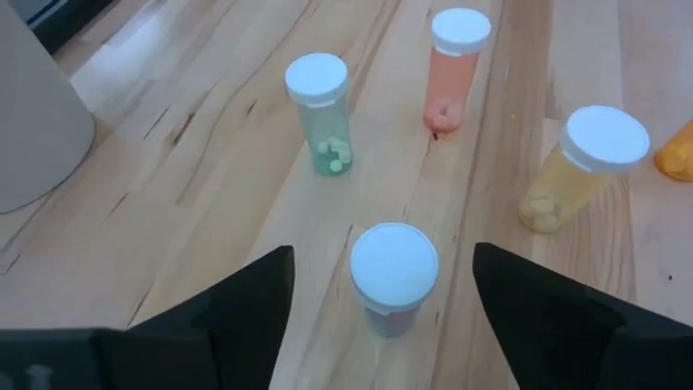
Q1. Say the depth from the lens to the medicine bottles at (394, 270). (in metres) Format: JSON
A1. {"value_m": 0.10}

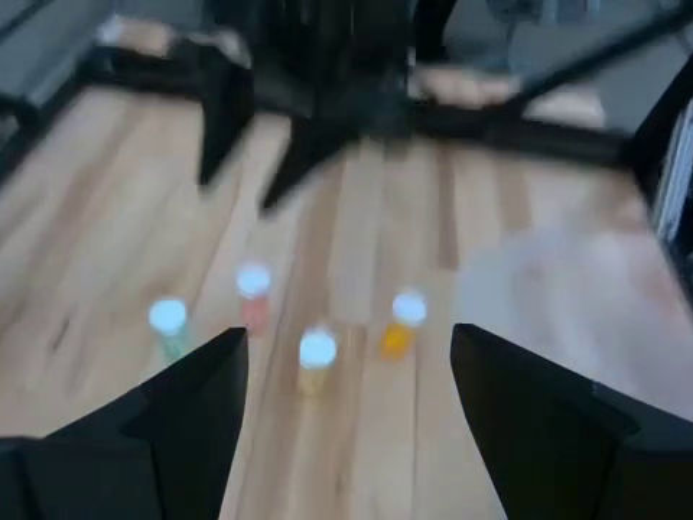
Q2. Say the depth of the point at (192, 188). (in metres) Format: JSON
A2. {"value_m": 0.50}

